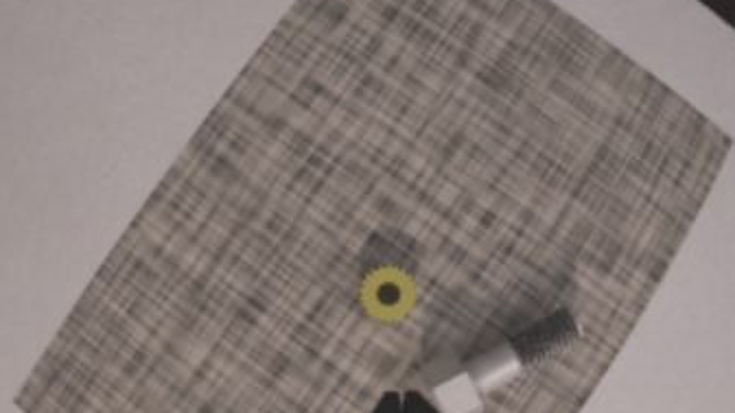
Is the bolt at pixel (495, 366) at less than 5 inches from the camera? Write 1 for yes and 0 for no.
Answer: 0
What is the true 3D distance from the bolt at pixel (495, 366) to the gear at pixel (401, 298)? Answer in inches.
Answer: 2.2 inches
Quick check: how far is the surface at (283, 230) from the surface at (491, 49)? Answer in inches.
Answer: 5.8 inches
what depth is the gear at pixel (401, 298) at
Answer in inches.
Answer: 11.7 inches
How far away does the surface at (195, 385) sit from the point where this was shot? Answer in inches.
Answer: 12.1 inches
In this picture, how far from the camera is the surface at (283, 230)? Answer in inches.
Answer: 12.3 inches
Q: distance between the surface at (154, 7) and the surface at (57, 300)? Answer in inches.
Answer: 6.8 inches
